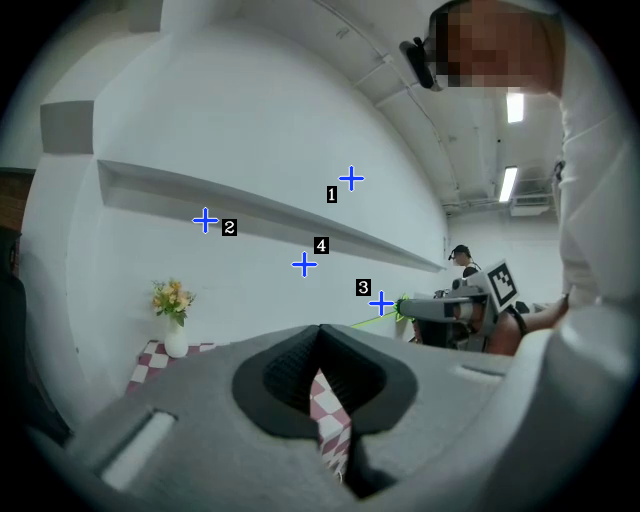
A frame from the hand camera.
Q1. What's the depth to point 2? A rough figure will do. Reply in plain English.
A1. It's roughly 59 cm from the lens.

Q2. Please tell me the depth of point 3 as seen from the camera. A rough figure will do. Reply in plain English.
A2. 149 cm or so.

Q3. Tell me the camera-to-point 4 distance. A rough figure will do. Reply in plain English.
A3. Point 4 sits about 92 cm away.

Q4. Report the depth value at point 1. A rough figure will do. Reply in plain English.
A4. Roughly 97 cm.

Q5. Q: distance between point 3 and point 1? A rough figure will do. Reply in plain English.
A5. Just about 125 cm.

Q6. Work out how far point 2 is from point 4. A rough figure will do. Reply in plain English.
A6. The distance is about 59 cm.

